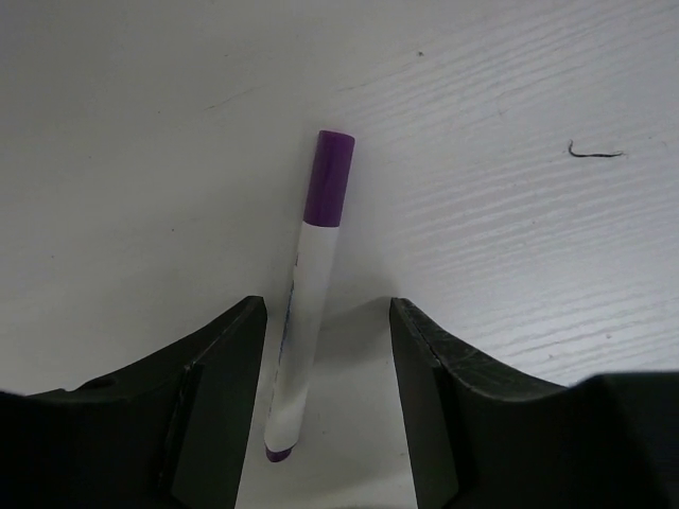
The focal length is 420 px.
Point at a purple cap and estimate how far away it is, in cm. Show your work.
Location: (333, 147)
Edge pixels: (320, 226), (337, 132)
Span in pixels = √((337 - 320)² + (226 - 132)²) = 96 px
Actual span ≈ 3.0 cm
Distance = focal length · actual span / span in pixels = 420 · 3.0 / 96 = 13.1 cm
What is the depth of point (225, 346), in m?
0.10
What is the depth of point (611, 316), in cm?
15.2
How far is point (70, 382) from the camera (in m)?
0.16
